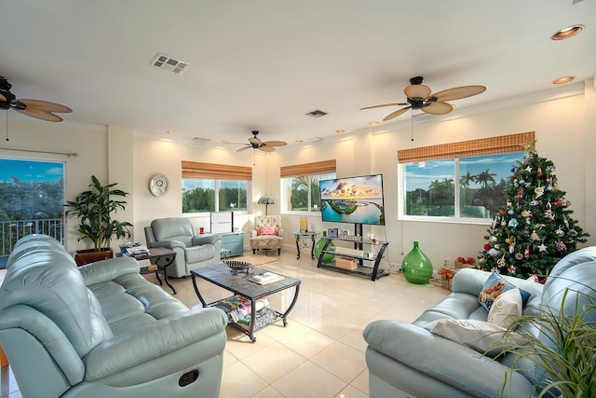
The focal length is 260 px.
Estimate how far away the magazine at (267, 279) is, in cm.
284.4
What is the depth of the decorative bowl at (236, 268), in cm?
314.0
